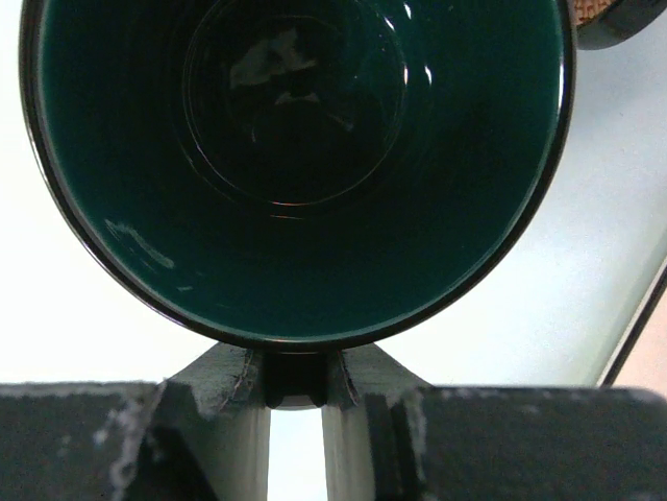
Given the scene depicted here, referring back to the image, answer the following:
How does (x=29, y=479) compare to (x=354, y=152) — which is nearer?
(x=29, y=479)

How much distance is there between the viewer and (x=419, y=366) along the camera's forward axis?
0.259m

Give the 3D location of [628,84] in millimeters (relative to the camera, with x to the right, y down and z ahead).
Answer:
(155, -88, 248)

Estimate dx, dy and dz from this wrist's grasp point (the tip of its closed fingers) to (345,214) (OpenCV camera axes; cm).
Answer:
(1.6, -3.0, 0.0)

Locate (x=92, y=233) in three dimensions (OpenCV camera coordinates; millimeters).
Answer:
(-46, -3, 82)

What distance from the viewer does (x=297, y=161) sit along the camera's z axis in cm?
15.4

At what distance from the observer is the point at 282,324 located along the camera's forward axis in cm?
9.8

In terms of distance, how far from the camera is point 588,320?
0.901ft

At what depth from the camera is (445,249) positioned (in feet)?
0.362

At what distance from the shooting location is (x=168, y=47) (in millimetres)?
126

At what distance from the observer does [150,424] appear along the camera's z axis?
31mm

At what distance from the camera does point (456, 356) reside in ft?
0.860

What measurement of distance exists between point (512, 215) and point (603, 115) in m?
0.192

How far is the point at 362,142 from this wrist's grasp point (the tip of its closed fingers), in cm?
5.9

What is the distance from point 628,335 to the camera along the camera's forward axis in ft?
0.896

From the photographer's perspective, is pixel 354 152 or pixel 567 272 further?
pixel 567 272

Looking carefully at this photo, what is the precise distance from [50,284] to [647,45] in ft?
1.075

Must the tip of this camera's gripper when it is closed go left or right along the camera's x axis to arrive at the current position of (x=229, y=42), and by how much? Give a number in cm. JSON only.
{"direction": "left", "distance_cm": 2.1}

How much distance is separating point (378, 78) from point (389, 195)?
0.039 meters

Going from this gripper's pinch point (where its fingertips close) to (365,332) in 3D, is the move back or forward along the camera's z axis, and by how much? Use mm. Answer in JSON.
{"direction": "back", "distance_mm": 55}

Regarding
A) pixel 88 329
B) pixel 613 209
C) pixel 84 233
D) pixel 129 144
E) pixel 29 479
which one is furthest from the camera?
pixel 613 209

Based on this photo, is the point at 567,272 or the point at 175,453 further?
the point at 567,272

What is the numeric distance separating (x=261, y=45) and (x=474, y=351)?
20.2 cm

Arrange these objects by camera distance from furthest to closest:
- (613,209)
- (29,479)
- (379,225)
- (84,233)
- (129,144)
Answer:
(613,209), (379,225), (129,144), (84,233), (29,479)

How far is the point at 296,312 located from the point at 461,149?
0.065m

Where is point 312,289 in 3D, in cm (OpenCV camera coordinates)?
(-0.6, 1.0, 11.4)
